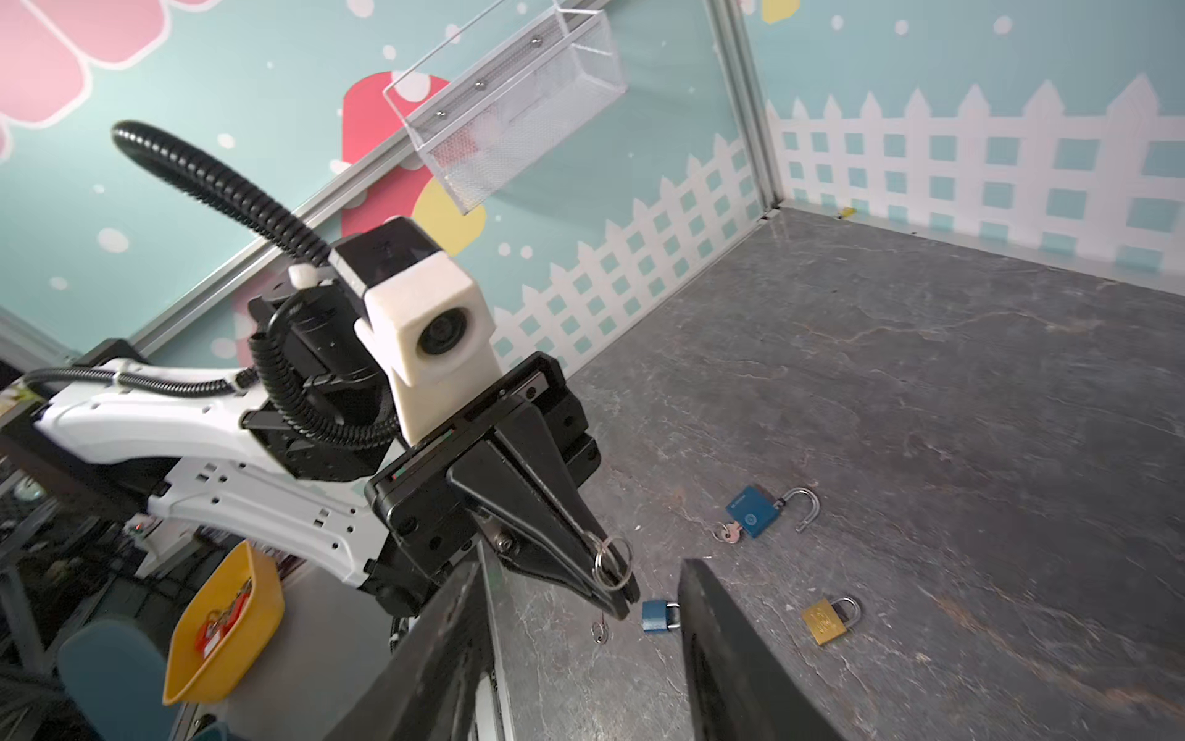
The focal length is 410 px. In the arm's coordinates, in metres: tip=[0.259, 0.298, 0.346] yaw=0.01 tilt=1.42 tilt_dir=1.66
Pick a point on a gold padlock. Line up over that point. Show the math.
Gold padlock: pixel (821, 615)
Where the gripper would land: below the picture
Error right in the picture ≈ 0.052 m
Error up in the picture ≈ 0.101 m
Picture right, in the arm's axes = (cos(yaw), sin(yaw)) = (cos(0.01), sin(0.01)) = (1.000, 0.010)
Picture up, in the arm's axes = (-sin(yaw), cos(yaw)) = (-0.010, 1.000)
Move = error right × picture right + error up × picture up = 0.052 × (1.000, 0.010) + 0.101 × (-0.010, 1.000) = (0.051, 0.102) m
Goal = tip + move = (0.259, 0.298) + (0.051, 0.102) = (0.310, 0.400) m
Length of the move = √(0.051² + 0.102²) = 0.114 m
Lined up before moving (within 0.02 m)? 0.114 ≥ 0.02, so no
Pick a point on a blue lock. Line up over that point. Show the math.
Blue lock: pixel (656, 608)
Where the gripper would land: below the picture
Error right in the picture ≈ -0.086 m
Error up in the picture ≈ 0.138 m
Picture right, in the arm's axes = (cos(yaw), sin(yaw)) = (cos(0.01), sin(0.01)) = (1.000, 0.010)
Picture up, in the arm's axes = (-sin(yaw), cos(yaw)) = (-0.010, 1.000)
Move = error right × picture right + error up × picture up = -0.086 × (1.000, 0.010) + 0.138 × (-0.010, 1.000) = (-0.087, 0.137) m
Goal = tip + move = (0.259, 0.298) + (-0.087, 0.137) = (0.172, 0.435) m
Length of the move = √((-0.087)² + 0.137²) = 0.162 m
Lined up before moving (within 0.02 m)? 0.162 ≥ 0.02, so no
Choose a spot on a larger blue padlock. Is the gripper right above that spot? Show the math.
Larger blue padlock: pixel (750, 507)
Where the gripper would land: below the picture
Error right in the picture ≈ 0.030 m
Error up in the picture ≈ 0.199 m
Picture right, in the arm's axes = (cos(yaw), sin(yaw)) = (cos(0.01), sin(0.01)) = (1.000, 0.010)
Picture up, in the arm's axes = (-sin(yaw), cos(yaw)) = (-0.010, 1.000)
Move = error right × picture right + error up × picture up = 0.030 × (1.000, 0.010) + 0.199 × (-0.010, 1.000) = (0.028, 0.199) m
Goal = tip + move = (0.259, 0.298) + (0.028, 0.199) = (0.287, 0.497) m
Length of the move = √(0.028² + 0.199²) = 0.201 m
Lined up (within 0.02 m)? 0.201 ≥ 0.02, so no
